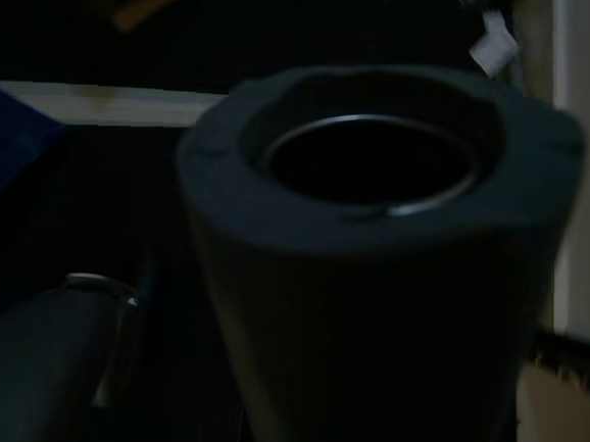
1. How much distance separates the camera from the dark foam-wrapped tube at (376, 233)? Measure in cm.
5.2cm
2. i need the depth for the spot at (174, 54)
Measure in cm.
50.5cm
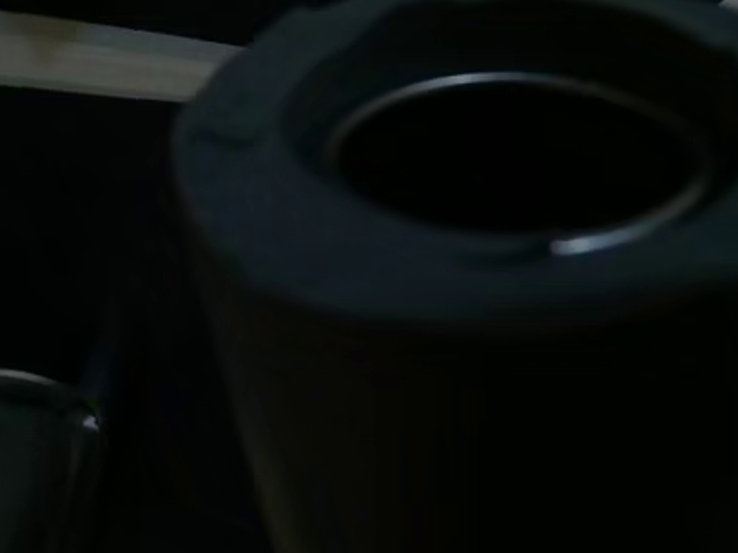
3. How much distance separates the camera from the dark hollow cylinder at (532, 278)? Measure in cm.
5.6cm
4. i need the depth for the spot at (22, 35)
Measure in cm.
48.1cm
